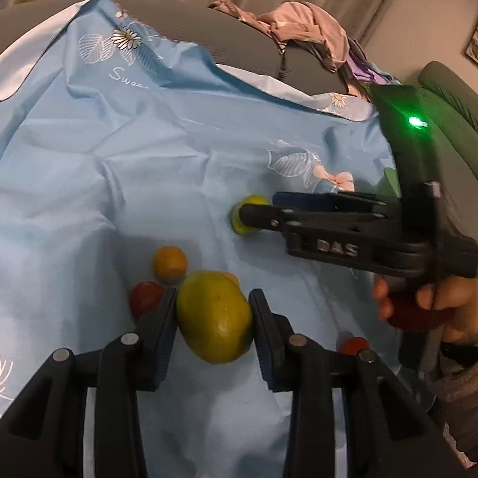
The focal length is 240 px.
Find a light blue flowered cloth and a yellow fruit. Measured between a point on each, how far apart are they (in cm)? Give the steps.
Light blue flowered cloth: pixel (127, 147), depth ≈ 20.7 cm
Yellow fruit: pixel (215, 316), depth ≈ 9.0 cm
Gap in the image plane ≈ 14.7 cm
Depth gap = 20.7 − 9.0 = 11.7 cm
Straight-line distance = √(gap in the image plane² + depth gap²) = √(14.7² + 11.7²) = 18.8 cm
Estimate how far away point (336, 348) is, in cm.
17.7
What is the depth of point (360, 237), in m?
0.10
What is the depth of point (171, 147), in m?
0.21
